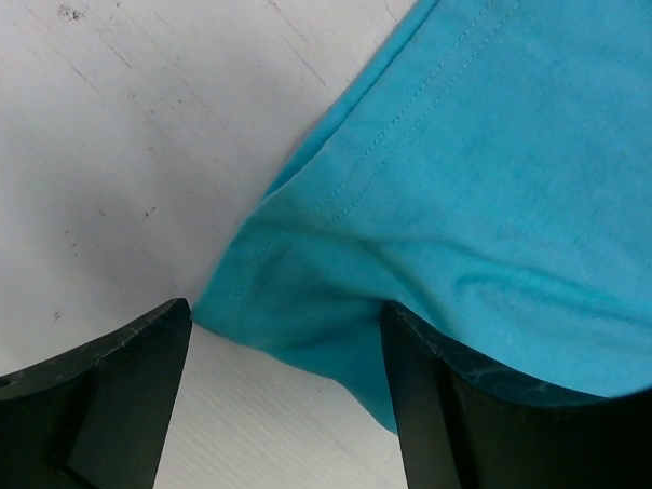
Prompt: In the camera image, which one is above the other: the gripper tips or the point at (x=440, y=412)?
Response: The gripper tips.

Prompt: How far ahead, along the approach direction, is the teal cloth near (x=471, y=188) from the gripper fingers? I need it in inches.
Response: 0.9 in.

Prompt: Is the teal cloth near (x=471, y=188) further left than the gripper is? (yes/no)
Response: No.

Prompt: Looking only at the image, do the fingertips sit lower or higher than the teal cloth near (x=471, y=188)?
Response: Lower.

